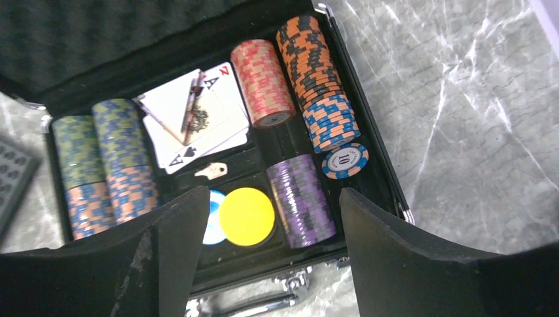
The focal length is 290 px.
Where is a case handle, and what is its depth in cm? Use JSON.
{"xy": [294, 281], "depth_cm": 22.7}
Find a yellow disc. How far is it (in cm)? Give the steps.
Pixel: (247, 216)
Endpoints: (247, 187), (247, 246)
Size in pixels = 246 - 187 = 59 px
Real size ≈ 5.0 cm
Distance from the camera = focal length * real size / size in pixels = 290 * 5.0 / 59 = 24.6 cm
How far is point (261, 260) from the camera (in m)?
0.24
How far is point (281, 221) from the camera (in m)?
0.24
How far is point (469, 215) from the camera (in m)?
0.24
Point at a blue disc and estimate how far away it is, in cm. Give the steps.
Pixel: (214, 236)
Endpoints: (213, 244), (221, 193)
Size in pixels = sqrt((221 - 213)^2 + (244 - 193)^2) = 52 px
Real size ≈ 4.7 cm
Distance from the camera = focal length * real size / size in pixels = 290 * 4.7 / 52 = 26.2 cm
